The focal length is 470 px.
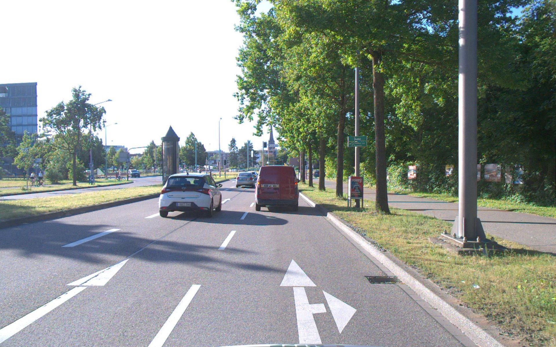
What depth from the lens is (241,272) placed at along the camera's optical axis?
23.5 feet

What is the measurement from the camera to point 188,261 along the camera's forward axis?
8128 mm

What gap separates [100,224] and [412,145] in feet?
68.4

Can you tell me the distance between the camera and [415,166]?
99.4 feet

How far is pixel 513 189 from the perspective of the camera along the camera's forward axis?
21.7 m

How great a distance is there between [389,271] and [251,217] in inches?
347

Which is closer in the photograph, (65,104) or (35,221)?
(35,221)

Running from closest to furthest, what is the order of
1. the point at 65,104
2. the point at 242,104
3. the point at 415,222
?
the point at 415,222 < the point at 242,104 < the point at 65,104

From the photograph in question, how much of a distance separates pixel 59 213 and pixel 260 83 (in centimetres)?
1897

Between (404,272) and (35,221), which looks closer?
(404,272)

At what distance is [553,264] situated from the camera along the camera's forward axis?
6.94 m

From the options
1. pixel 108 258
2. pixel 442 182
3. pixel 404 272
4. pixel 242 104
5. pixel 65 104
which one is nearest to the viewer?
pixel 404 272

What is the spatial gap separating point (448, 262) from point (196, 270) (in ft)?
12.7

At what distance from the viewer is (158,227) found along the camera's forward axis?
42.2 feet

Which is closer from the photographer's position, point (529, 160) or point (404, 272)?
point (404, 272)

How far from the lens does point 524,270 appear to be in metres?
6.47

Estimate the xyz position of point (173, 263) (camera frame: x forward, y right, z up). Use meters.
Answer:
(7.88, -1.84, -1.49)

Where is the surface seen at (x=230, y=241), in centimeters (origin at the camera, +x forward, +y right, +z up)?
(1044, -116, -150)

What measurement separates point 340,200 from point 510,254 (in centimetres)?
1541

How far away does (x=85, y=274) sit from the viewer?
6993 mm

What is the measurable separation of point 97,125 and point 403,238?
51279mm

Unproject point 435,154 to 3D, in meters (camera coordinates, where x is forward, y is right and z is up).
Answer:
(27.17, 8.91, 0.88)

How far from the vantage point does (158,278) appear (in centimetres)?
680
